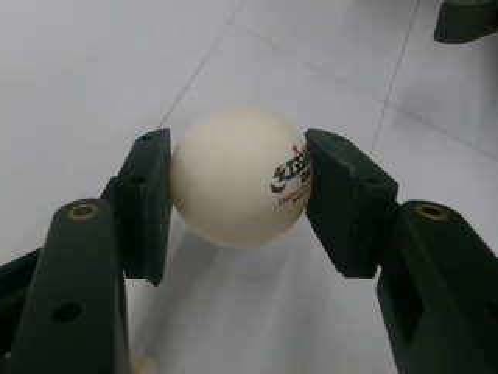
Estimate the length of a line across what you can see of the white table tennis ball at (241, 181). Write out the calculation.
Real span ≈ 3.4 cm
Edge pixels: (241, 106), (241, 246)
Apparent span = 246 - 106 = 140 px
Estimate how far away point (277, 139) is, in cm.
7.6
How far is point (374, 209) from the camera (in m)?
0.08
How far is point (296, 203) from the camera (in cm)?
7.8
